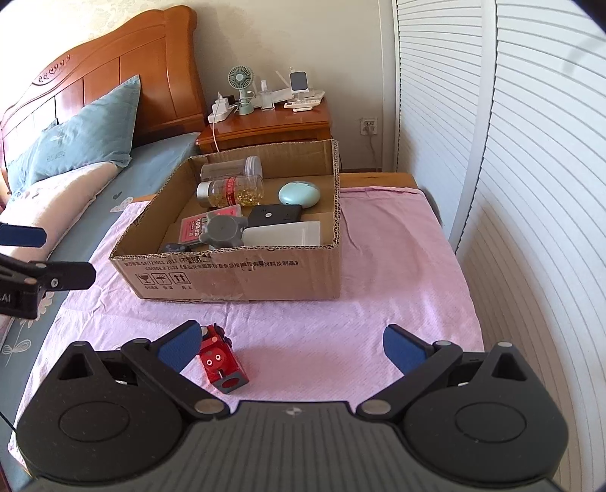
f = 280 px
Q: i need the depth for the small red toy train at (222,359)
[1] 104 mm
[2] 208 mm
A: [2]
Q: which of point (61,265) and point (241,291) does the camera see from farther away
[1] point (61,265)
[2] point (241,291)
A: [2]
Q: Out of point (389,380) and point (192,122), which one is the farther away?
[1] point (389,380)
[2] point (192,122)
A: [2]
